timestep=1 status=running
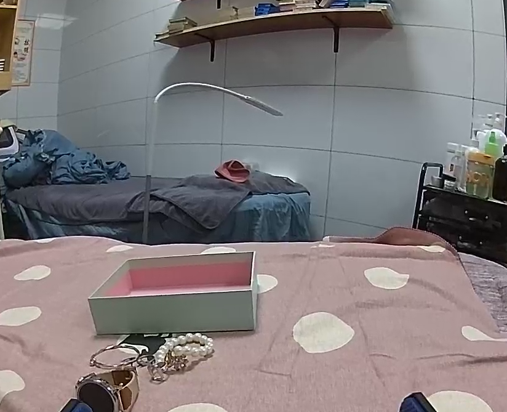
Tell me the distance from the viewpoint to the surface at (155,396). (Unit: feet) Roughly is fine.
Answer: 1 ft.
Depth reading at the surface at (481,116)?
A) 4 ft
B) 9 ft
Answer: A
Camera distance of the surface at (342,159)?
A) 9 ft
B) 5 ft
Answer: B
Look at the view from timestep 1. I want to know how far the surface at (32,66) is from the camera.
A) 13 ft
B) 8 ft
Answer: B
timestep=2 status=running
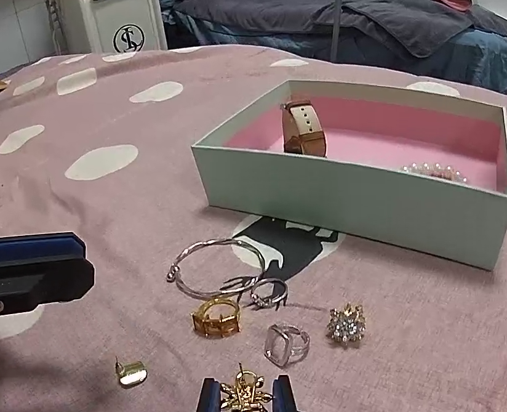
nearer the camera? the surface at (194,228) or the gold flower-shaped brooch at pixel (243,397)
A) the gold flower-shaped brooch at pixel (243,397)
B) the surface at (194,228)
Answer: A
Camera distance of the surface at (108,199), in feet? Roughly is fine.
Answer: 1 ft.
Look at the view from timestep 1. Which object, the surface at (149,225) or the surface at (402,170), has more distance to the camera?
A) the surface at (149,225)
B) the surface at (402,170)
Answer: B
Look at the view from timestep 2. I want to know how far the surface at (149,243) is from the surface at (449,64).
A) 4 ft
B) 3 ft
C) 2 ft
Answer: B
